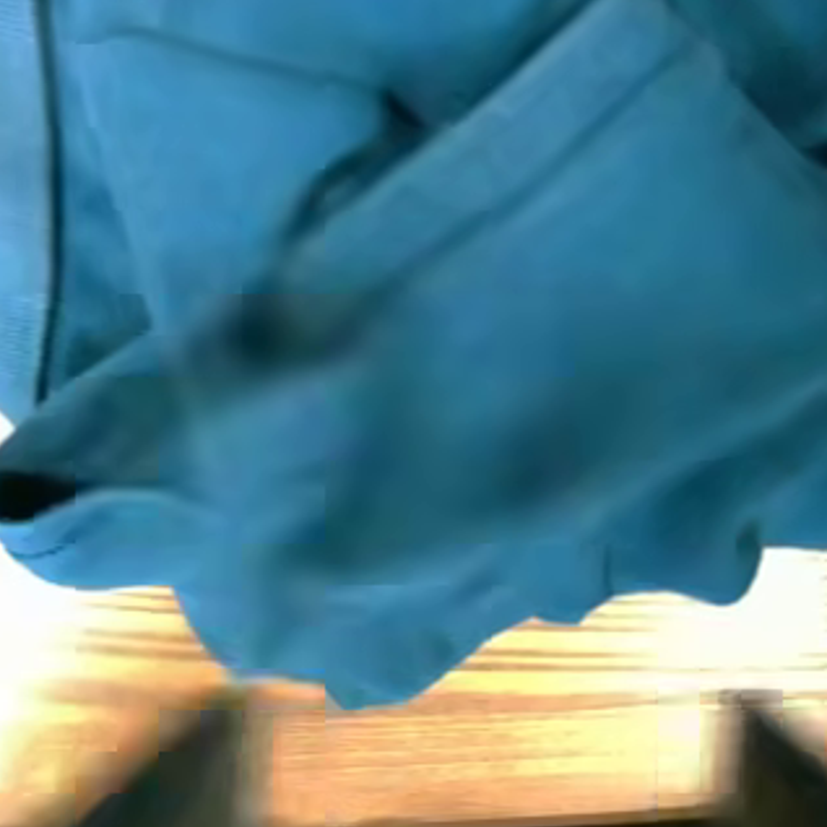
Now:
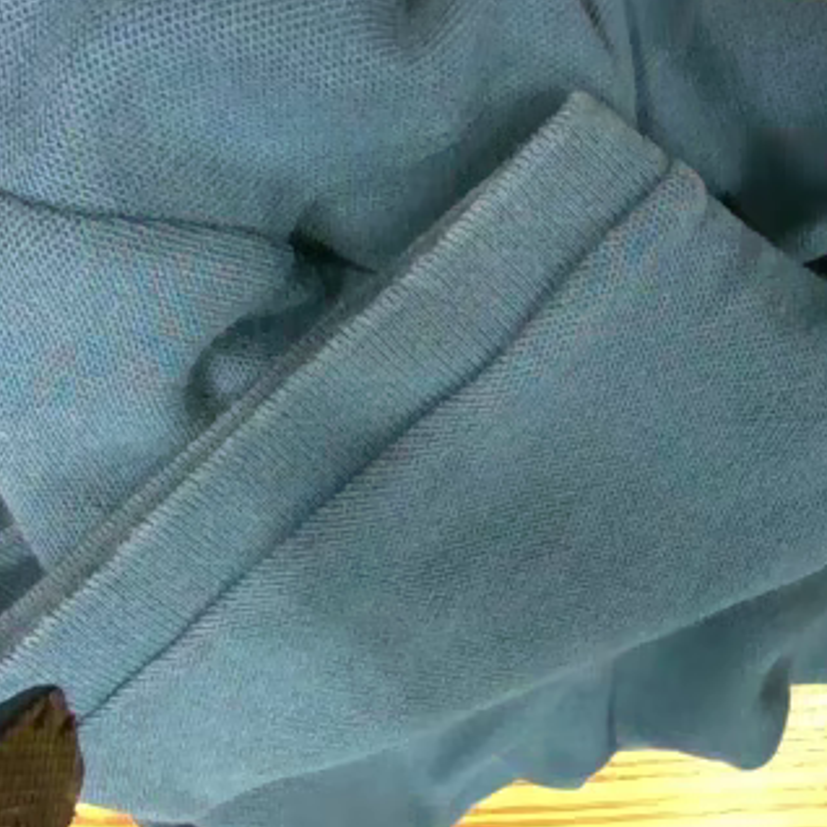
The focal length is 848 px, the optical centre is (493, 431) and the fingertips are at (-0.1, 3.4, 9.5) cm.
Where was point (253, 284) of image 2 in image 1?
[353, 126]
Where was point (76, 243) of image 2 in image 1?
[227, 84]
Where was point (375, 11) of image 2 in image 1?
out of view
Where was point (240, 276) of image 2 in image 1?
[344, 119]
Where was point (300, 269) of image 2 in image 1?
[388, 122]
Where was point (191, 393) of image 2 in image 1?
[298, 214]
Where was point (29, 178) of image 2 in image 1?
[198, 29]
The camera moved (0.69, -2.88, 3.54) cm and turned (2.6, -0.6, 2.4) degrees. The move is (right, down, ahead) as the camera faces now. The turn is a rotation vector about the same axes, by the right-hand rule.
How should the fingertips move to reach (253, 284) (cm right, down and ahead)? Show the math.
Match in image 1: (353, 126)
Lens distortion: small
Corrected for the turn = (353, 126) rotated by (-2.6, 0.6, -2.4) degrees = (352, 175)
Parallax in y = 175 - 284 = -109 px
Pixels from centre = 175 - 431 = -256 px
Depth = (focal length * move down - pixels from centre * move ahead) / parallax = (848 * (-2.88) - (-256) * 3.54) / (-109) = (-2442.24 - (-906.24)) / (-109) = -1536 / (-109) = 14.1 cm
Right of the camera = (x - centre x) * depth / focal length = (253 - 493) * 14.1 / 848 = -4.0 cm
Down from the camera = (y - centre y) * depth / focal length = (284 - 431) * 14.1 / 848 = -2.4 cm
Offset = (right, down, depth) - fingertips = (-4.0, -2.4, 14.1) - (-0.1, 3.4, 9.5) = (-3.9, -5.8, 4.6) cm
Between the fingers? no
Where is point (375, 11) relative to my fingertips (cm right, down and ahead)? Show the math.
Match in image 1: out of view, so can't triangulate
Depth by eye: about 13.5 cm
Right of the camera = (x - centre x) * depth / focal length = (375 - 493) * 13.5 / 848 = -1.9 cm
Down from the camera = (y - centre y) * depth / focal length = (11 - 431) * 13.5 / 848 = -6.7 cm
Offset = (right, down, depth) - fingertips = (-1.9, -6.7, 13.5) - (-0.1, 3.4, 9.5) = (-1.8, -10.1, 4.0) cm
Between the fingers? no
